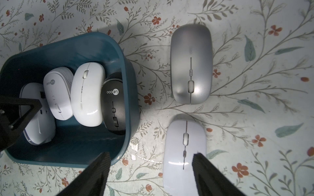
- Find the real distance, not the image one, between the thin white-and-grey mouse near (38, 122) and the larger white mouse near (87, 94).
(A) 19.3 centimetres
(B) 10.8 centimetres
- B
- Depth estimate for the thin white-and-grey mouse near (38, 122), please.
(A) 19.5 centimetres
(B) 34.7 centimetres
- A
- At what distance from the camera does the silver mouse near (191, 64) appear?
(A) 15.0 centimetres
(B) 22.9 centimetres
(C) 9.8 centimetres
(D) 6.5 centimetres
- A
